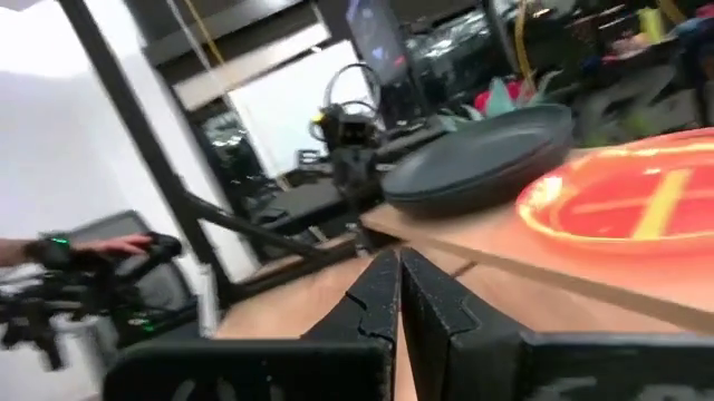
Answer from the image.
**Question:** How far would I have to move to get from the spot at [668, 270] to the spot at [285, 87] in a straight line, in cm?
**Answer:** 346.2 centimetres

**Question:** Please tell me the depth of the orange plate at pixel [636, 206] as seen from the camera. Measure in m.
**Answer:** 0.219 metres

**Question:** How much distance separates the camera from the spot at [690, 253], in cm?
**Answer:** 16.3 centimetres

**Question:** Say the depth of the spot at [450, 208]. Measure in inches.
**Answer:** 12.6 inches

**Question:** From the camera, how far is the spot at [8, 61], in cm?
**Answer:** 213.3 centimetres

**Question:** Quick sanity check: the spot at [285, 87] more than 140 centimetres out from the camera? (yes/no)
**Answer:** yes

